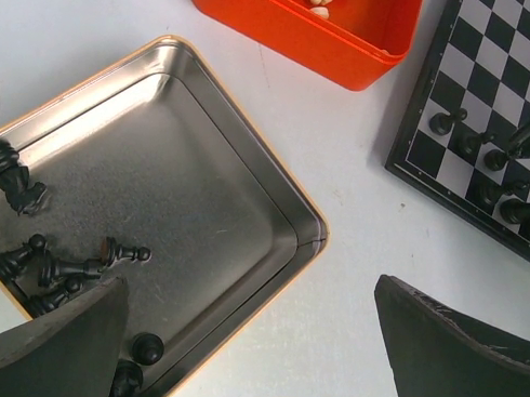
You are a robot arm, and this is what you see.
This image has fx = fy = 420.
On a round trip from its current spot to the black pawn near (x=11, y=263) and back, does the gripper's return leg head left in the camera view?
no
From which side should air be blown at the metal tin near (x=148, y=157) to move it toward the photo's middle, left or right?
left
